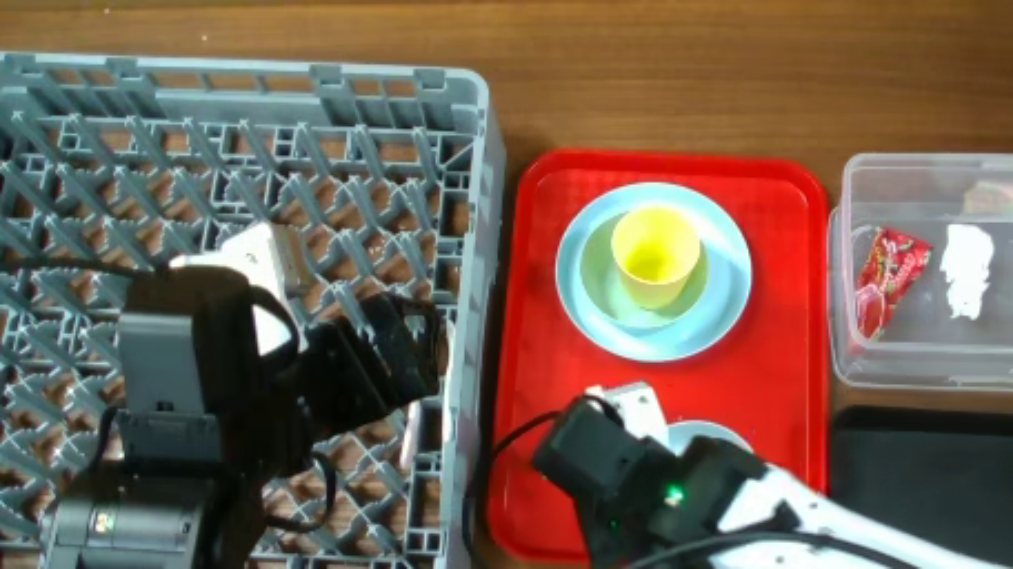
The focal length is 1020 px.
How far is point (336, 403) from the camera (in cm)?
60.0
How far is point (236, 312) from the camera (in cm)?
49.5
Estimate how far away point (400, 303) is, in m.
0.617
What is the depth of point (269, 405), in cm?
55.1
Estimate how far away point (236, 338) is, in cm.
49.9
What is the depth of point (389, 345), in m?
0.603
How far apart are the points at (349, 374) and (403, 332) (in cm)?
4.0
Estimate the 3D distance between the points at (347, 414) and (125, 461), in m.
0.139
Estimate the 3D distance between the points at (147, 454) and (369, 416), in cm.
13.8
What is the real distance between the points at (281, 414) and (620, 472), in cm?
20.2
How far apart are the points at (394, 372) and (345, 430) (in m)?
0.046
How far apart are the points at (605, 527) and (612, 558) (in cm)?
2.3
